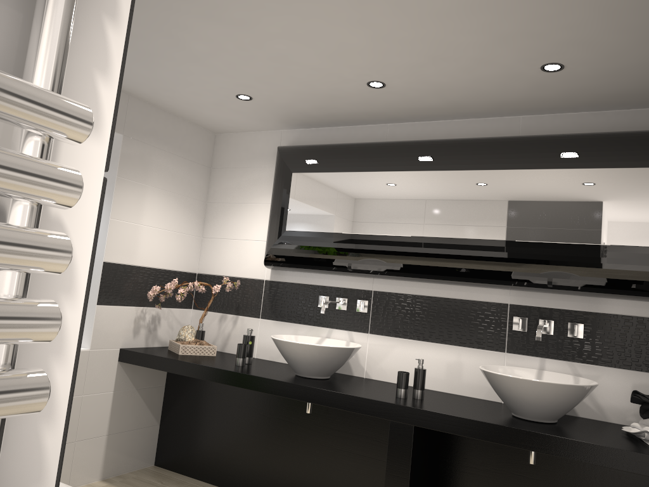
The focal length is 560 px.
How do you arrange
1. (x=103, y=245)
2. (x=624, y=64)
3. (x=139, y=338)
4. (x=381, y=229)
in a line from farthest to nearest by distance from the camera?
(x=139, y=338), (x=103, y=245), (x=381, y=229), (x=624, y=64)

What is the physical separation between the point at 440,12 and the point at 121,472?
11.4 ft

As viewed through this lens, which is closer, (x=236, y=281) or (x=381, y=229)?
(x=381, y=229)

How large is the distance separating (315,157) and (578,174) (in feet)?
5.30

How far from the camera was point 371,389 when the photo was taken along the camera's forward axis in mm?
3152

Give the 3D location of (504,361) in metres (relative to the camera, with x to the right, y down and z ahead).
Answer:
(1.02, 0.78, 3.20)

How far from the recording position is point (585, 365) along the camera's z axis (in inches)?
118

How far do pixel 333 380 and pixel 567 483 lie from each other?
52.6 inches

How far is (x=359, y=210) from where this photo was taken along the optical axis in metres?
3.50

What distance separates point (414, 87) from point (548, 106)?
78cm

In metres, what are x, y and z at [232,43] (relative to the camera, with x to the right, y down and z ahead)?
(-0.46, -0.90, 2.80)

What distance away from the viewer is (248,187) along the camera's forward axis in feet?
14.0

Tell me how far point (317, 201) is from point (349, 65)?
40.1 inches

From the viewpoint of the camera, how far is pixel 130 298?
381 centimetres

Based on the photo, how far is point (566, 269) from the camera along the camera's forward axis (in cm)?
291

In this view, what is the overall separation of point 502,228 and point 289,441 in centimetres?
187

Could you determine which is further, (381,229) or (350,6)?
(381,229)

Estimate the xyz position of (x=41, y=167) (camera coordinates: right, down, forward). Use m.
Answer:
(-0.14, -0.03, 0.27)

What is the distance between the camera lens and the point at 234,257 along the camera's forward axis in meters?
4.24

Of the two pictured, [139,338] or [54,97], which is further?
[139,338]

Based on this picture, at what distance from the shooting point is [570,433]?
2518 millimetres

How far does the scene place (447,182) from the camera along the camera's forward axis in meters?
3.26

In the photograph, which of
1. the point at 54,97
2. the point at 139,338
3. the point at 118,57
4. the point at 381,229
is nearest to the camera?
the point at 54,97
